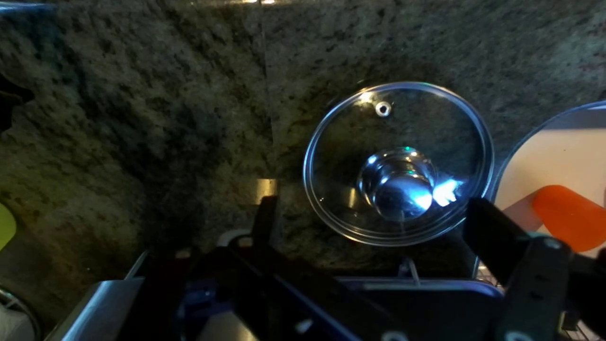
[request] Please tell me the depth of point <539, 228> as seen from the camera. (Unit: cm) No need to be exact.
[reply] About 58 cm.
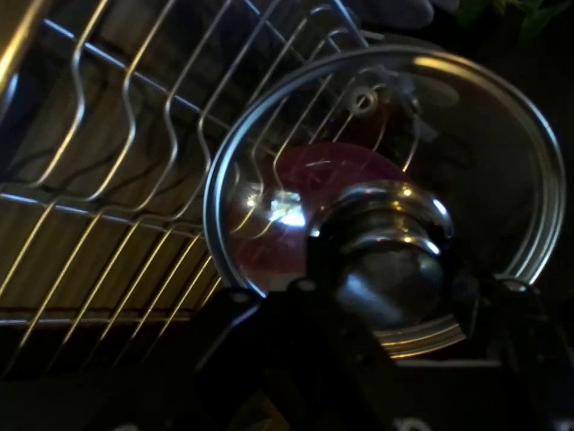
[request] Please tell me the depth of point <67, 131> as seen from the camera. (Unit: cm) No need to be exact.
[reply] About 26 cm.
